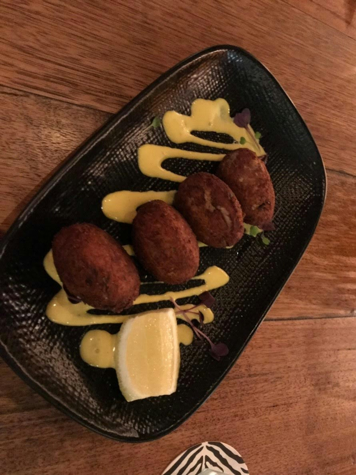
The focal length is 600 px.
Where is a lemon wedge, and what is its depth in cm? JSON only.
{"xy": [148, 355], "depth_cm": 36.9}
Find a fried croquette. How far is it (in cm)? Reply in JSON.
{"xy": [95, 267], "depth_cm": 33.8}
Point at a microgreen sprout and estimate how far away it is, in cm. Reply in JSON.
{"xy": [198, 333], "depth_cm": 40.2}
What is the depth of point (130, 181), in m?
0.382
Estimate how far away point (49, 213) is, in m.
0.350
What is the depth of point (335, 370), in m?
0.512
